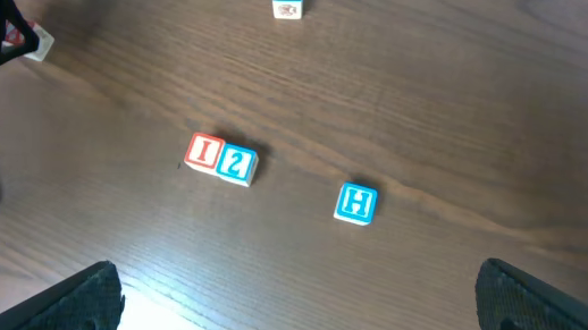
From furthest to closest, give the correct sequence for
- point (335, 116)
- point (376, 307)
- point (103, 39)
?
point (103, 39) > point (335, 116) > point (376, 307)

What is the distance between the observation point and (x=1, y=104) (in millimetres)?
381

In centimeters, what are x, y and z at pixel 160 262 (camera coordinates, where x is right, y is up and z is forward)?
(-12.4, -9.1, 34.4)

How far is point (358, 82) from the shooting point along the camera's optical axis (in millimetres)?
379

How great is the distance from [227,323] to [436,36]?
35.4 centimetres

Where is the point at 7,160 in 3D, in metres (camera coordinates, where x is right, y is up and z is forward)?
(-0.290, 0.005, 0.368)

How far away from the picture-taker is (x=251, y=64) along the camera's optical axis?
385 millimetres

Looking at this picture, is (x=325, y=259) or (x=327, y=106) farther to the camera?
(x=327, y=106)

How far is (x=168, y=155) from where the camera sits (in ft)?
1.200

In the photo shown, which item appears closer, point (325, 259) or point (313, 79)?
point (325, 259)

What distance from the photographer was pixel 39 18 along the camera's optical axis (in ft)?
1.320

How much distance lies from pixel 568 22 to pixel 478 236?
0.840ft

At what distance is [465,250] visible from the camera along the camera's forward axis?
34.1cm

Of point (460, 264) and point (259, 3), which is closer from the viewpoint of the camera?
point (460, 264)

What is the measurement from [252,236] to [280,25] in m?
0.224

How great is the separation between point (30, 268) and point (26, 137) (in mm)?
131

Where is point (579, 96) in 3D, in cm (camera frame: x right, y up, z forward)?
(29.0, 6.9, 37.0)

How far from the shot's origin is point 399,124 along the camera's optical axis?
36.8cm

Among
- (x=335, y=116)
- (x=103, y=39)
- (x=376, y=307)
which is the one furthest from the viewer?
(x=103, y=39)

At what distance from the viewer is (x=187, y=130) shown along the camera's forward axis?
371mm

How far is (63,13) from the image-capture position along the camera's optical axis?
40.3 centimetres

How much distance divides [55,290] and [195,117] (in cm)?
30.9

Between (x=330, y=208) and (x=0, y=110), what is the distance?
357mm
